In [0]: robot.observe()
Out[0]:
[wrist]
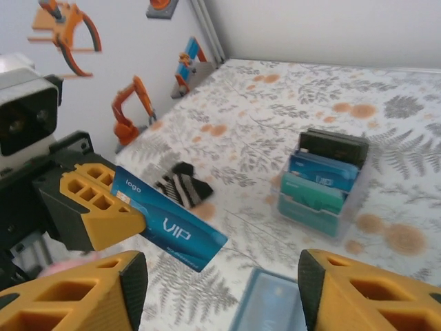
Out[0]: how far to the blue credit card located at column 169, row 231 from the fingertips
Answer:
The Euclidean distance from the gripper fingertips to the blue credit card located at column 169, row 231 is 0.101 meters.
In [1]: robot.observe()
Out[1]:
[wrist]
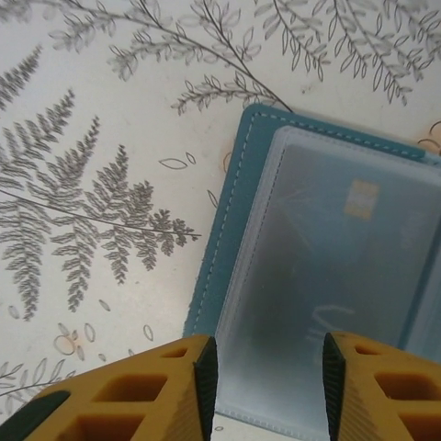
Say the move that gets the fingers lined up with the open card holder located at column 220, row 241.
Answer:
Depth aside, aligning with the open card holder located at column 220, row 241 needs a move of 0.016 meters to the left and 0.013 meters up.
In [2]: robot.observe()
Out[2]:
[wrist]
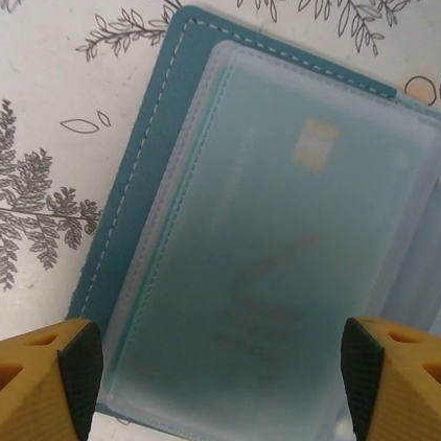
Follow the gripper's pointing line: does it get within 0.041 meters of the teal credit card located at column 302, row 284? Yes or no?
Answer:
Yes
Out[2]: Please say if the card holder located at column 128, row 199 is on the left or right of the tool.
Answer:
The side of the gripper that the card holder located at column 128, row 199 is on is the left.
